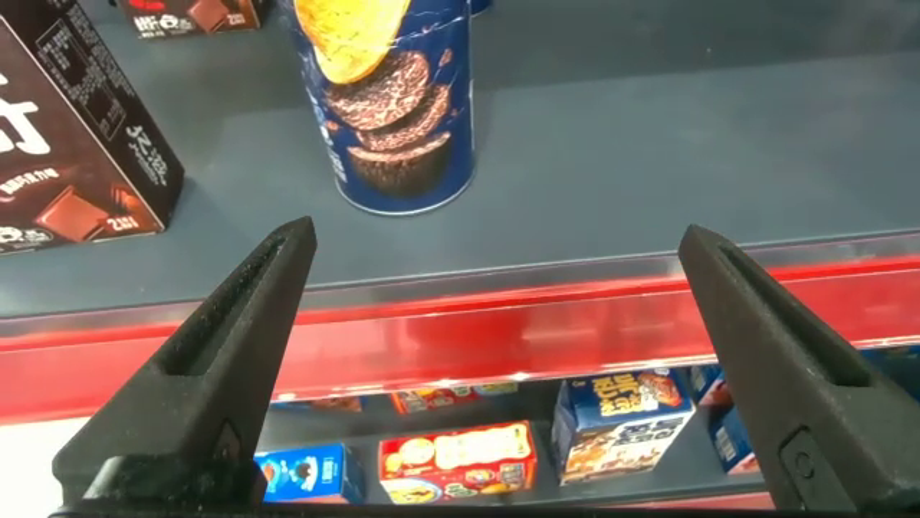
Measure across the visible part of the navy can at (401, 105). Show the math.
Actual size ≈ 6.2 cm
Endpoints: (314, 108), (470, 103)
Size in the image = √((470 - 314)² + (108 - 103)²) = 156 px
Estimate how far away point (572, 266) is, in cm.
18.7
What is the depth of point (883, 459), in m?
0.07
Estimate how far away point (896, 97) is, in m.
0.25
